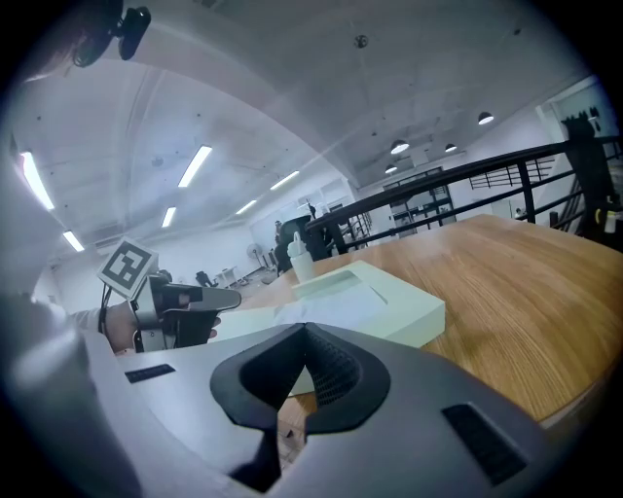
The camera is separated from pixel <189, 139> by 197 centimetres.
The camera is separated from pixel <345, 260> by 72 centimetres.
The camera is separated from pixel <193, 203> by 380 centimetres.
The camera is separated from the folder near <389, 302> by 20 centimetres.
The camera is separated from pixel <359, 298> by 33 centimetres.
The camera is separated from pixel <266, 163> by 385 centimetres.
